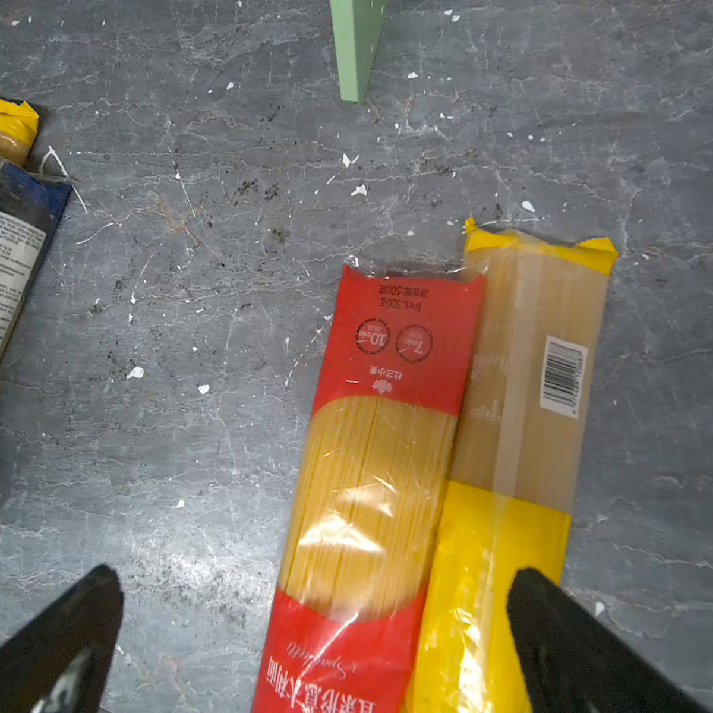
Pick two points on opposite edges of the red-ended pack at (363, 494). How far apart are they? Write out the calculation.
True size ≈ 7.9 cm
Edge pixels: (298, 482), (439, 510)
Apparent size = √((439 − 298)² + (510 − 482)²) = 144 px
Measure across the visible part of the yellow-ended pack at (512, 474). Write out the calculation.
True size ≈ 6.5 cm
Edge pixels: (452, 467), (575, 482)
Apparent size = √((575 − 452)² + (482 − 467)²) = 124 px
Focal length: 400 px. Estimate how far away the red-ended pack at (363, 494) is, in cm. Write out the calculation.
Depth = focal length × true size ÷ apparent size = 400 × 7.9 ÷ 144 = 21.9 cm
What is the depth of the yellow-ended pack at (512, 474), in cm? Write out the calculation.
Depth = focal length × true size ÷ apparent size = 400 × 6.5 ÷ 124 = 21.0 cm
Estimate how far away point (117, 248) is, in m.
0.298
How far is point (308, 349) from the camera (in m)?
0.266
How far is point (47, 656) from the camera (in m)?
0.067
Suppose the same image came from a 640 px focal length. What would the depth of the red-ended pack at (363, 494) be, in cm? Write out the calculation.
Depth = focal length × true size ÷ apparent size = 640 × 7.9 ÷ 144 = 35.1 cm
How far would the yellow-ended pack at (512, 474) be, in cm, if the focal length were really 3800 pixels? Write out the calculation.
Depth = focal length × true size ÷ apparent size = 3800 × 6.5 ÷ 124 = 199.2 cm
